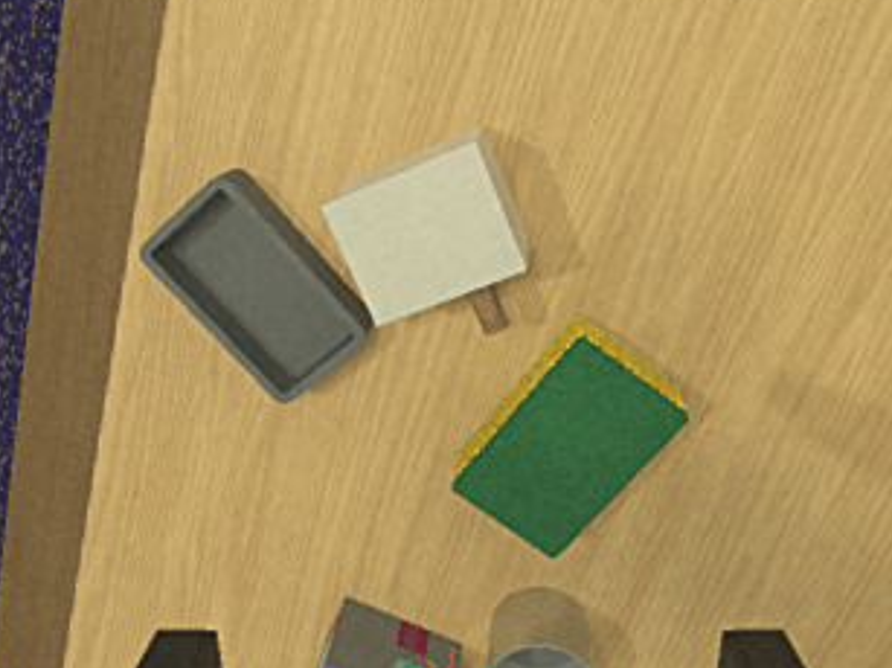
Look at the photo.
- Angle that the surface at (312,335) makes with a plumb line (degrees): 89
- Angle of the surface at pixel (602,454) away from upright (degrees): 90
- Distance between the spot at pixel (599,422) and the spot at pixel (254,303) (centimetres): 18.5
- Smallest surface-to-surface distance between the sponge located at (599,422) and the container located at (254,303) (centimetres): 7.8
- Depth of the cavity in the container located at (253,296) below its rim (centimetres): 2.1
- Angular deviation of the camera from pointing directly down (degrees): 21
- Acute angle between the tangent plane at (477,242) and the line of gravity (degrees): 90
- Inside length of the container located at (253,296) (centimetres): 9.5
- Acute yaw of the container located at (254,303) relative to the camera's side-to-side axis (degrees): 50
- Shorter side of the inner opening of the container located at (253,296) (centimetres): 5.1
